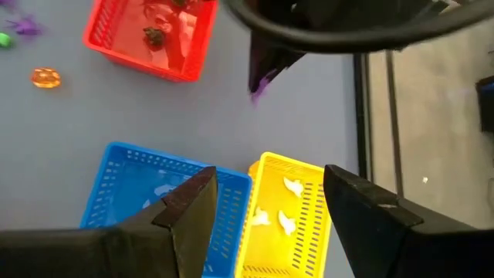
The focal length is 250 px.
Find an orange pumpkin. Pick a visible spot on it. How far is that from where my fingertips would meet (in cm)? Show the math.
Where the fingertips would meet: at (270, 180), depth ≈ 10.9 cm
Orange pumpkin: at (45, 77), depth ≈ 25.5 cm
Ahead = object depth − fingertip depth = 25.5 − 10.9 = 14.6 cm
Right of the fingertips ≈ -21.7 cm
Down from the fingertips ≈ -8.0 cm
Distance = √(ahead² + right² + down²) = √(14.6² + (-21.7)² + (-8.0)²) = 27.4 cm
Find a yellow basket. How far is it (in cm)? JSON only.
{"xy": [276, 255], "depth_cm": 34.2}
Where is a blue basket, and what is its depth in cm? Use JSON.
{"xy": [141, 173], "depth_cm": 28.8}
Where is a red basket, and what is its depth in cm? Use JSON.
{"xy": [105, 22], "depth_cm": 26.0}
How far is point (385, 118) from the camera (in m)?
1.668
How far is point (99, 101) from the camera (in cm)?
28.1
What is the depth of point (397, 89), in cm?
174.1
